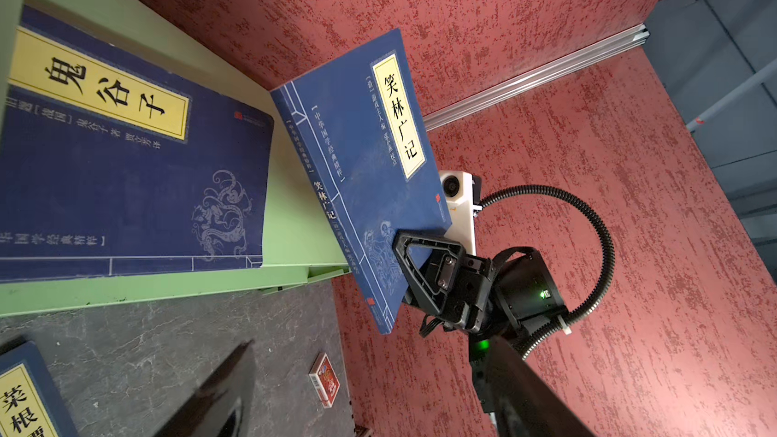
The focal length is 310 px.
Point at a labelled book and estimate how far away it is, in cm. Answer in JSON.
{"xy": [1, 416], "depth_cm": 29.0}
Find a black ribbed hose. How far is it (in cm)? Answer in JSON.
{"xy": [526, 345], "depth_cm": 32.8}
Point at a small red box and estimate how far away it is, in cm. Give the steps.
Position in the image: (324, 378)
Edge pixels: (315, 361), (334, 400)
Apparent size = √((334 − 315)² + (400 − 361)²) = 43 px
True size ≈ 10.1 cm
Depth = focal length × true size ÷ apparent size = 310 × 10.1 ÷ 43 = 72.8 cm
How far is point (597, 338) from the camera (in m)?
0.694
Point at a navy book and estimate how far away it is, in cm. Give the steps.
Position in the image: (124, 180)
Edge pixels: (102, 41), (102, 275)
Apparent size = 275 − 41 = 234 px
True size ≈ 12.6 cm
Depth = focal length × true size ÷ apparent size = 310 × 12.6 ÷ 234 = 16.7 cm
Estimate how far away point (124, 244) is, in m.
0.172
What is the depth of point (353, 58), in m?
0.210
